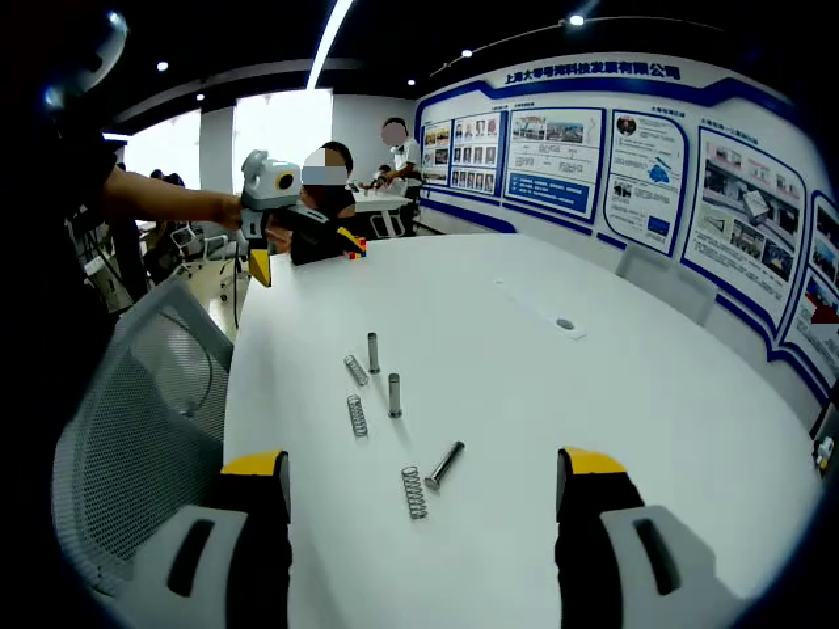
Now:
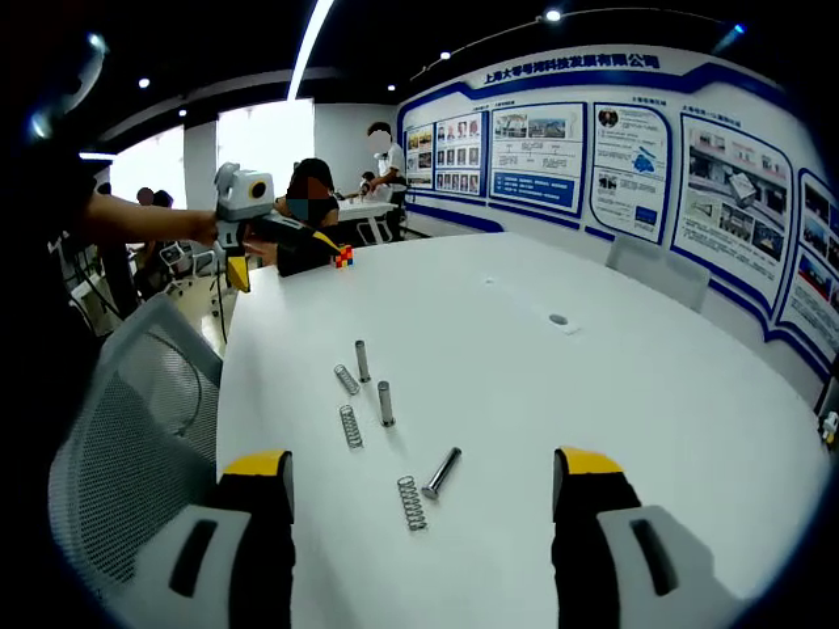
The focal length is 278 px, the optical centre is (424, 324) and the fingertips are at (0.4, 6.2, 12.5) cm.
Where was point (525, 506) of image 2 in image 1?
[526, 502]
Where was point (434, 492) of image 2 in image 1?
[436, 482]
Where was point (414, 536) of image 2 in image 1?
[416, 524]
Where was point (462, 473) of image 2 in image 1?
[464, 466]
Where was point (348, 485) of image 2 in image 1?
[352, 472]
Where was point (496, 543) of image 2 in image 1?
[493, 535]
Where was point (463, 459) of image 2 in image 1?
[466, 452]
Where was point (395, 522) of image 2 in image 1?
[397, 509]
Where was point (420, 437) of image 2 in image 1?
[425, 428]
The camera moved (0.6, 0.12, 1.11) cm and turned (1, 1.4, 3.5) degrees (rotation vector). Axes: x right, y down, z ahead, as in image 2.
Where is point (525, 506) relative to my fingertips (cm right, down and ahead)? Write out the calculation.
Match in image 1: (526, 502)
Lens distortion: too large to triangulate
Estimated depth ≈ 20.0 cm
Right of the camera ≈ 9.1 cm
Down from the camera ≈ 16.5 cm
Offset = (right, down, depth) - fingertips = (9.1, 16.5, 20.0) - (0.4, 6.2, 12.5) = (8.7, 10.3, 7.5) cm
Between the fingers? no
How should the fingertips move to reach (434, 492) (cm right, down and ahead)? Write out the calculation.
Match in image 1: (436, 482)
Lens distortion: too large to triangulate
Estimated depth ≈ 21.3 cm
Right of the camera ≈ 0.9 cm
Down from the camera ≈ 14.8 cm
Offset = (right, down, depth) - fingertips = (0.9, 14.8, 21.3) - (0.4, 6.2, 12.5) = (0.5, 8.6, 8.8) cm
Between the fingers? no
